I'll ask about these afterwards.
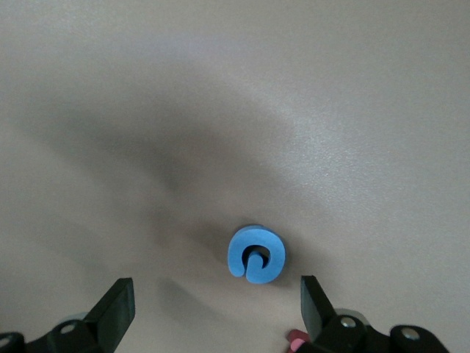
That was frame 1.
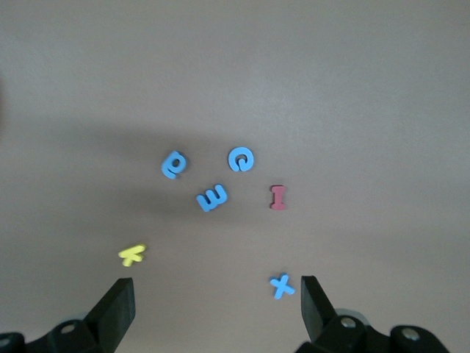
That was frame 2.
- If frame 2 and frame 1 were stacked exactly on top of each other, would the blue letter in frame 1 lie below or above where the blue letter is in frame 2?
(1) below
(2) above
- (1)
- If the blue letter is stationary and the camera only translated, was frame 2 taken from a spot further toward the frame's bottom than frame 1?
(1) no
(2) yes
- (2)
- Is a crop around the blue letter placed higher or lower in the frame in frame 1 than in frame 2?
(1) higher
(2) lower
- (2)
